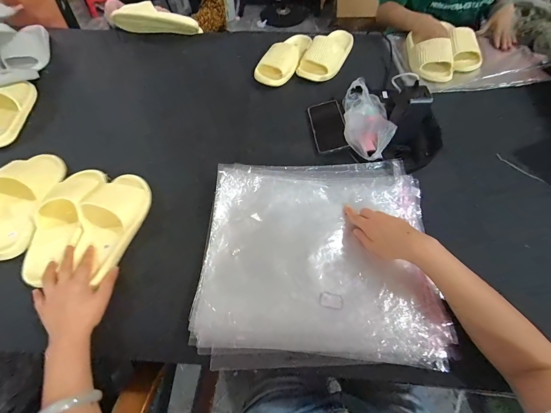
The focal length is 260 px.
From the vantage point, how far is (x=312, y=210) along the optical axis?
522 mm

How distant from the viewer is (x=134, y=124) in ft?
2.268

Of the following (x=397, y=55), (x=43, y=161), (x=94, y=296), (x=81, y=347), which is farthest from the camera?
(x=397, y=55)

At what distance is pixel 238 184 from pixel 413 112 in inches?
15.51

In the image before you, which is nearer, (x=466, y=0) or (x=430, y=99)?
(x=430, y=99)

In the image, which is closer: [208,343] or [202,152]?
[208,343]

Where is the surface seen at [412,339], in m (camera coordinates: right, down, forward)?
(0.206, 0.199, 0.390)

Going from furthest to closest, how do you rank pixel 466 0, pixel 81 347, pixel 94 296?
pixel 466 0 → pixel 94 296 → pixel 81 347

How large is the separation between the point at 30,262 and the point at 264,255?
41.9cm

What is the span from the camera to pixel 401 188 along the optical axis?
497mm

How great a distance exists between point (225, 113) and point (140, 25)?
1.463ft

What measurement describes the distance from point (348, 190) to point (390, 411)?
16.51 inches

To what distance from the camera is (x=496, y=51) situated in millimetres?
841

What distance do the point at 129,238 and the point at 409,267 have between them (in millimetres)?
508

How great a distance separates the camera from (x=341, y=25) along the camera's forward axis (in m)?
2.389

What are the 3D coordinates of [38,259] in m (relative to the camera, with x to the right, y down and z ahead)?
(-0.427, 0.096, 0.470)

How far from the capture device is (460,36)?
0.817 meters

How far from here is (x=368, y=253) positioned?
467 millimetres

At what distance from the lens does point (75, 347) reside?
0.377 metres

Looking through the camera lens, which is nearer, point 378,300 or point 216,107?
point 378,300

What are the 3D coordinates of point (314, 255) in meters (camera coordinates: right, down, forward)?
(0.071, 0.089, 0.472)

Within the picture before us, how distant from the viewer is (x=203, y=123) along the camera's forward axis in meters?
0.697

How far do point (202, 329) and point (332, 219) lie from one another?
300mm
